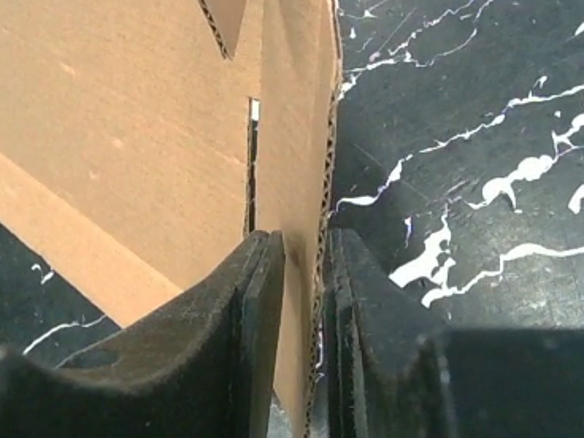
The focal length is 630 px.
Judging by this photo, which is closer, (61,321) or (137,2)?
(137,2)

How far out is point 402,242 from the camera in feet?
0.784

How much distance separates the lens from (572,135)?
225 millimetres

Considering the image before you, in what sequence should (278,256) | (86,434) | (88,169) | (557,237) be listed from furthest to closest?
(88,169)
(557,237)
(278,256)
(86,434)

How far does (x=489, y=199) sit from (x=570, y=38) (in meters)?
0.071

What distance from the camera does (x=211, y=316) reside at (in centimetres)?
9.3

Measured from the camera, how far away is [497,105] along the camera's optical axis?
236 millimetres

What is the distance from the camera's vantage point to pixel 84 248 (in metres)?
0.270

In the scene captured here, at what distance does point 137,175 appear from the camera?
22.0cm

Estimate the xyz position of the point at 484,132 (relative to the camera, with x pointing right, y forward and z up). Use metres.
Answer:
(0.075, 0.236, 0.033)

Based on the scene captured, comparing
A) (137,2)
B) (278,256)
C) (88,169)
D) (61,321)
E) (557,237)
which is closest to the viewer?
(278,256)

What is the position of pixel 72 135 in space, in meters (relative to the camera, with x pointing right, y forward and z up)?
(-0.082, 0.238, 0.032)

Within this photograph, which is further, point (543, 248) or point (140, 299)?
point (140, 299)

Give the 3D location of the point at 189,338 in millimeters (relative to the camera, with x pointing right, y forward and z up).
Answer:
(-13, 84, -16)

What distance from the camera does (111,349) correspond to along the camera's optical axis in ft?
0.267

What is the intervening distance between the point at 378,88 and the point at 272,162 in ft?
0.355

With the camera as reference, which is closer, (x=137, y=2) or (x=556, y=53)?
(x=137, y=2)

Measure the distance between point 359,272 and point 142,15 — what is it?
0.110 metres

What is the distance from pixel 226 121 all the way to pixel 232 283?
3.06 inches

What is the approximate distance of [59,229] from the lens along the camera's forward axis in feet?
0.908

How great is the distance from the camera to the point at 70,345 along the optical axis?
0.277m

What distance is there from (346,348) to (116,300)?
189 mm

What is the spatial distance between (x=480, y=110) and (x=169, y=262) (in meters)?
0.132
